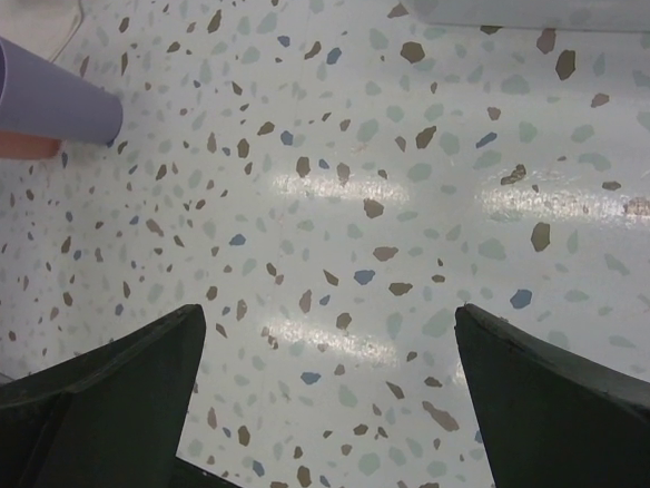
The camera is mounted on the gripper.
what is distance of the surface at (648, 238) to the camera Looks like 272 mm.
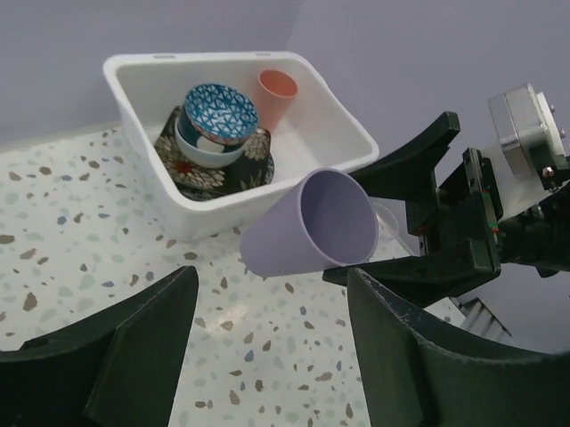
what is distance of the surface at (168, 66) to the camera Looks like 588 mm.
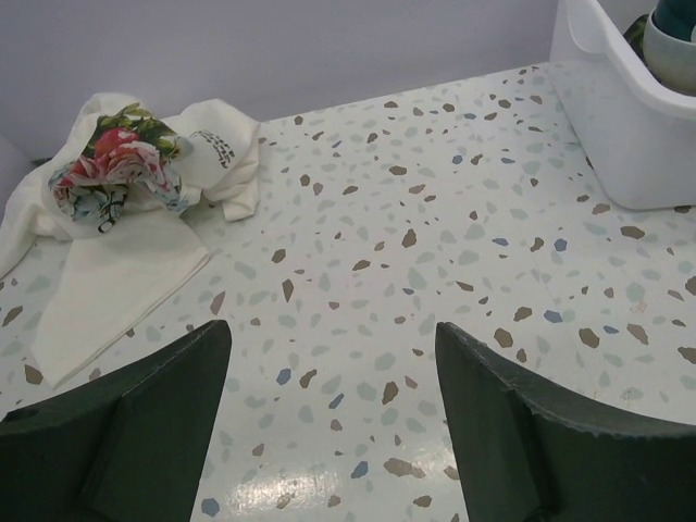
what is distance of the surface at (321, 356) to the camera Looks like 386 mm.
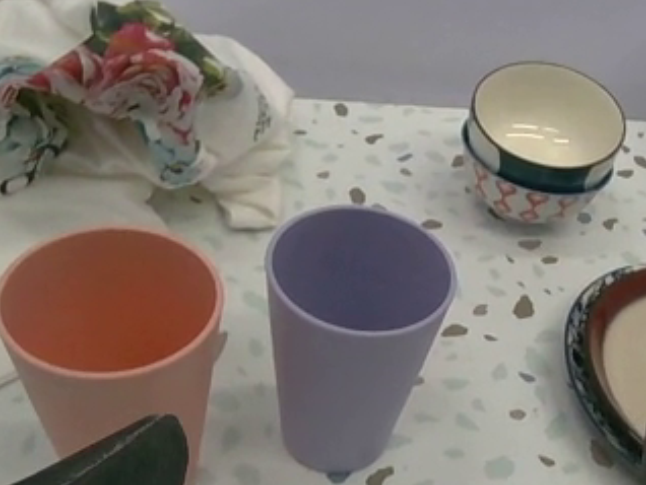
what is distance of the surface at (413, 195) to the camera Looks like 617 mm.
